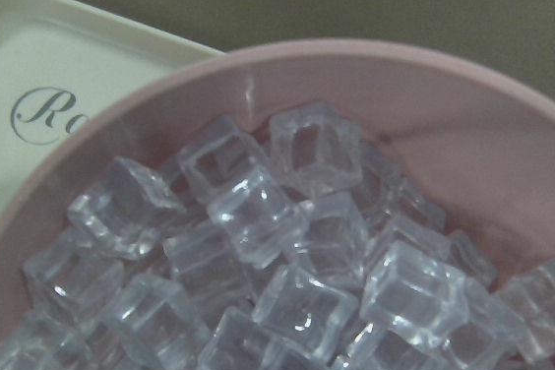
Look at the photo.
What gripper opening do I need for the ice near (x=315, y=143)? roughly 3.0 centimetres
